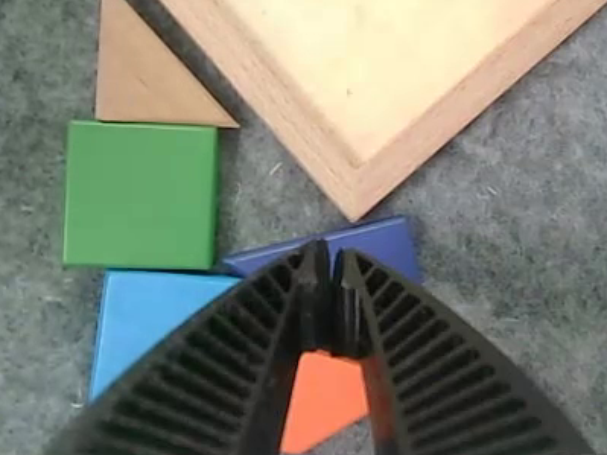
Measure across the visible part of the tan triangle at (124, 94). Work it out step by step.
Physical span ≈ 2.6 cm
Endpoints: (98, 119), (172, 52)
Span in pixels = √((172 - 98)² + (119 - 52)²) = 100 px
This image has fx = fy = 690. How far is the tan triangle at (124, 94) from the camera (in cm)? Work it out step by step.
Distance from the camera = focal length · physical span / span in pixels = 690 · 2.6 / 100 = 17.9 cm
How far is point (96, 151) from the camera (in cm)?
17.8
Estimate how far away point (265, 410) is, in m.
0.095
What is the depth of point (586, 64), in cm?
20.6
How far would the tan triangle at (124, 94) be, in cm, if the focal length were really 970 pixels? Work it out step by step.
Distance from the camera = focal length · physical span / span in pixels = 970 · 2.6 / 100 = 25.2 cm
